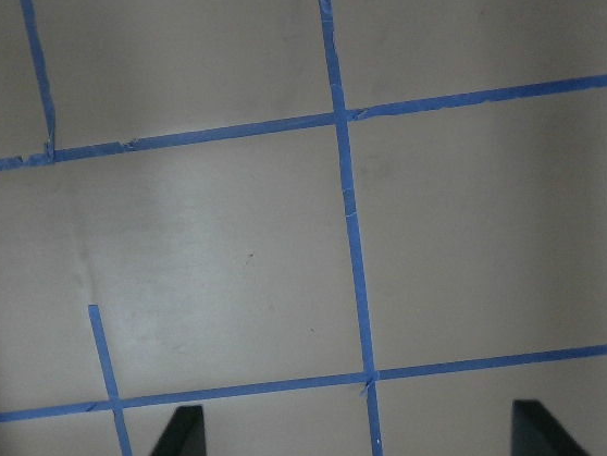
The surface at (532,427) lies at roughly 0.13 m from the camera.
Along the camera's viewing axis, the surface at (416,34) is 0.41 m out.
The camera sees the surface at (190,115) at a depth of 0.43 m.
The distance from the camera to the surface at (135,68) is 0.43 m.
